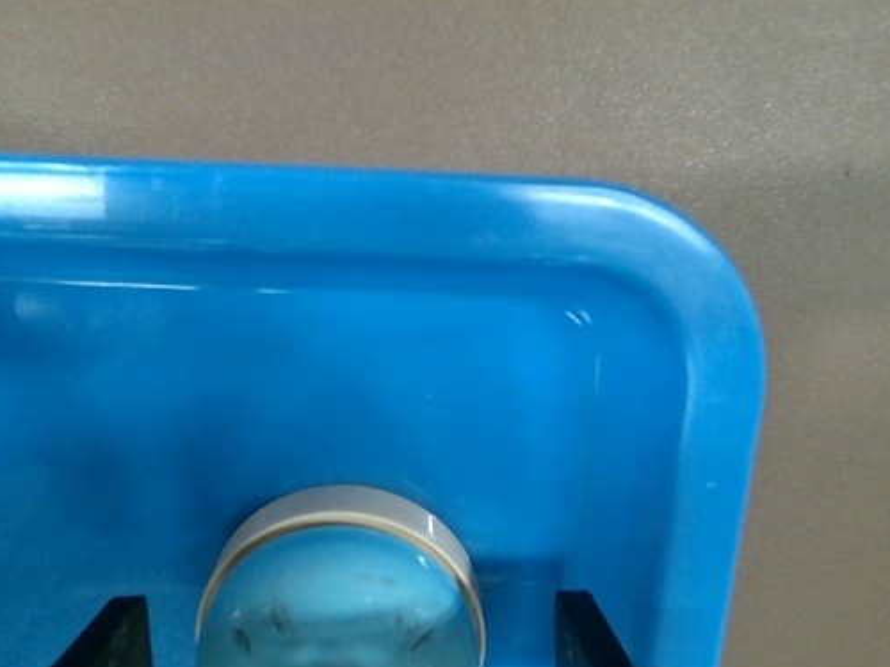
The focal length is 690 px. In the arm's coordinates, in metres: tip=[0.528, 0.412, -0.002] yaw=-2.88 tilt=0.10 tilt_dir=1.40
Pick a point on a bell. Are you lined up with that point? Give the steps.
Bell: at (342, 628)
Going straight down, the gripper lands at: (352, 605)
Gap right in the image ≈ 0.002 m
Gap up in the image ≈ 0.017 m (measured parallel to the ground, though from here the point appears below the landing spot)
Image right, in the arm's axes = (cos(yaw), sin(yaw)) = (cos(-2.88), sin(-2.88)) = (-0.966, -0.259)
Image up, in the arm's axes = (-sin(yaw), cos(yaw)) = (0.259, -0.966)
Move = gap right · image right + gap up · image up = 0.002 · (-0.966, -0.259) + 0.017 · (0.259, -0.966) = (0.002, -0.017) m
New position = tip + move = (0.528, 0.412) + (0.002, -0.017) = (0.530, 0.395) m
Distance to move = √(0.002² + (-0.017)²) = 0.017 m
Lined up (within 0.02 m)? 0.017 < 0.02, so yes
